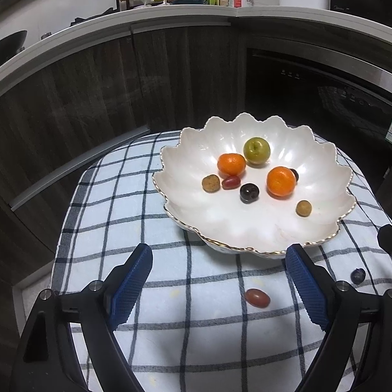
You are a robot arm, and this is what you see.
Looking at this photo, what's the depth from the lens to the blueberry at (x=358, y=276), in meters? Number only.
0.191
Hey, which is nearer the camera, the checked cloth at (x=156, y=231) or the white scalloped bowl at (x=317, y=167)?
checked cloth
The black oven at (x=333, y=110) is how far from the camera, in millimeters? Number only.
469
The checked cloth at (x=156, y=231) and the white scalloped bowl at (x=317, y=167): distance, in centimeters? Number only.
27.8
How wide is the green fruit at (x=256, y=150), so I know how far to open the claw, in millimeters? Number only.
47
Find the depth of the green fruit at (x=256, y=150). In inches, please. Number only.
12.6
